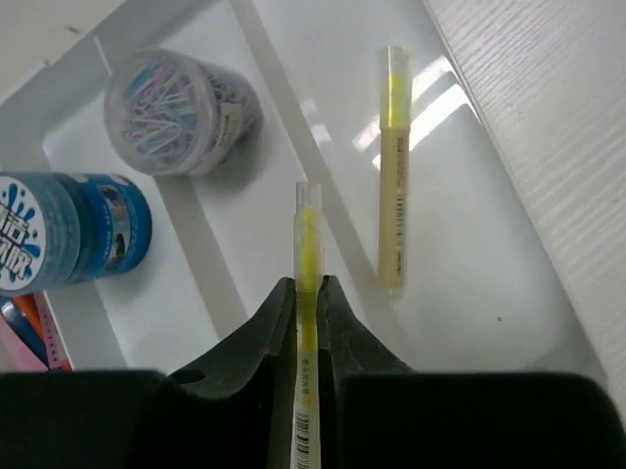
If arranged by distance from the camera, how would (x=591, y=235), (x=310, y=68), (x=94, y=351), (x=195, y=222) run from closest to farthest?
(x=591, y=235) < (x=310, y=68) < (x=195, y=222) < (x=94, y=351)

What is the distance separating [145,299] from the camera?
0.299 m

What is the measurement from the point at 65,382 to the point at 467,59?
0.720 feet

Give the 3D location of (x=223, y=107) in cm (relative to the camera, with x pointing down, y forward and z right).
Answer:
(-6.1, 22.3, -4.3)

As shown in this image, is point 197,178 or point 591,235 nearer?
point 591,235

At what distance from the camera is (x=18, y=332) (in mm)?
292

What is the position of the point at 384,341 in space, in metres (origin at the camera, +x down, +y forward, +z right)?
(0.054, 0.238, 0.037)

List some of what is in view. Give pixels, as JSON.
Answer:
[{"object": "yellow pen", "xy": [305, 235]}]

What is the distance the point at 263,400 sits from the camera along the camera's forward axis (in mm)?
67

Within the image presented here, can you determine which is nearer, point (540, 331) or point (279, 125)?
point (540, 331)

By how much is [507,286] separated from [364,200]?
0.260ft

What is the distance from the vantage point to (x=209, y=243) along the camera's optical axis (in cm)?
26.9

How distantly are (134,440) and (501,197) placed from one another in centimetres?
20.5

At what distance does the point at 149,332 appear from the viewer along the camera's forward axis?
299 millimetres

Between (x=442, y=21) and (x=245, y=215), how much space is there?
0.467ft

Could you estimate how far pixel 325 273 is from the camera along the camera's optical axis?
0.819 ft

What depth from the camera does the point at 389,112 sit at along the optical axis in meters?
0.227

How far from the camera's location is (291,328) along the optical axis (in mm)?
108
